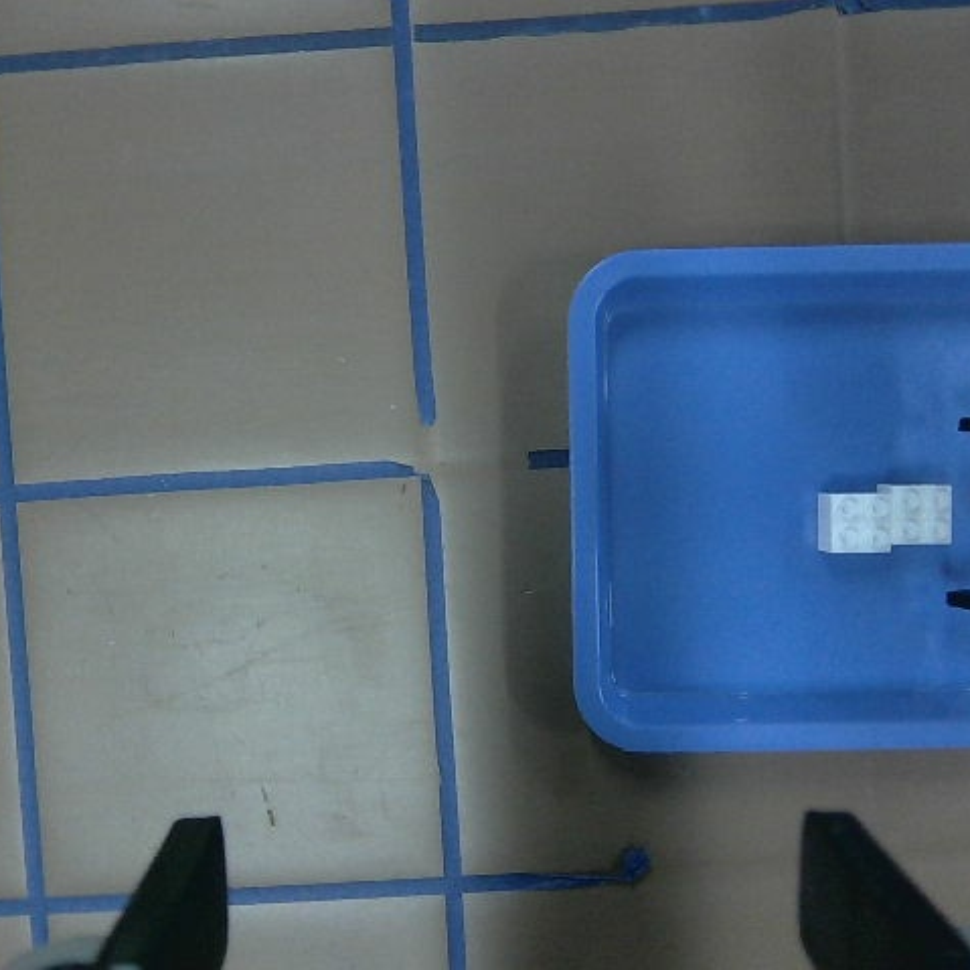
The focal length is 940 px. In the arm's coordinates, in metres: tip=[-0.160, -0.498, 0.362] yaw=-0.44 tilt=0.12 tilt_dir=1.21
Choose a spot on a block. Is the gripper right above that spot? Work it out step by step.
Block: pixel (851, 519)
Where the gripper would land: (479, 596)
Gap right in the picture: about 0.200 m
Gap up in the picture: about 0.039 m
Picture right, in the arm's axes = (cos(yaw), sin(yaw)) = (cos(-0.44), sin(-0.44)) = (0.905, -0.426)
Picture up, in the arm's axes = (-sin(yaw), cos(yaw)) = (0.426, 0.905)
Move = gap right * picture right + gap up * picture up = 0.200 * (0.905, -0.426) + 0.039 * (0.426, 0.905) = (0.198, -0.050) m
Goal = tip + move = (-0.160, -0.498) + (0.198, -0.050) = (0.038, -0.548) m
Length of the move = sqrt(0.198^2 + (-0.050)^2) = 0.204 m
Lined up (within 0.02 m)? 0.204 >= 0.02, so no
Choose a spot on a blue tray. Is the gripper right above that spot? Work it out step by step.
Blue tray: pixel (748, 381)
Where the gripper would land: (479, 596)
Gap right in the picture: about 0.152 m
Gap up in the picture: about 0.116 m
Picture right, in the arm's axes = (cos(yaw), sin(yaw)) = (cos(-0.44), sin(-0.44)) = (0.905, -0.426)
Picture up, in the arm's axes = (-sin(yaw), cos(yaw)) = (0.426, 0.905)
Move = gap right * picture right + gap up * picture up = 0.152 * (0.905, -0.426) + 0.116 * (0.426, 0.905) = (0.187, 0.040) m
Goal = tip + move = (-0.160, -0.498) + (0.187, 0.040) = (0.027, -0.458) m
Length of the move = sqrt(0.187^2 + 0.040^2) = 0.191 m
Lined up (within 0.02 m)? 0.191 >= 0.02, so no
